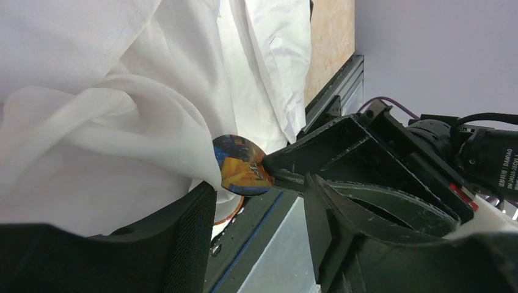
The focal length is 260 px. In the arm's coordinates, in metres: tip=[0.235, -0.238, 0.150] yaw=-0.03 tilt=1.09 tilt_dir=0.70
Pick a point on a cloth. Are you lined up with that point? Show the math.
Cloth: at (94, 163)
Going straight down, the gripper lands at: (131, 147)
Error right in the picture ~ -0.056 m
Error up in the picture ~ 0.011 m (measured in the arm's xy plane; from this camera angle, the point appears below the landing spot)
Picture right, in the arm's axes = (cos(yaw), sin(yaw)) = (cos(-0.03), sin(-0.03)) = (1.000, -0.030)
Picture up, in the arm's axes = (-sin(yaw), cos(yaw)) = (0.030, 1.000)
Move = error right * picture right + error up * picture up = -0.056 * (1.000, -0.030) + 0.011 * (0.030, 1.000) = (-0.056, 0.013) m
New position = tip + move = (0.235, -0.238) + (-0.056, 0.013) = (0.179, -0.225) m
Distance to move = sqrt((-0.056)**2 + 0.013**2) = 0.057 m
Lined up (within 0.02 m)? 0.057 >= 0.02, so no
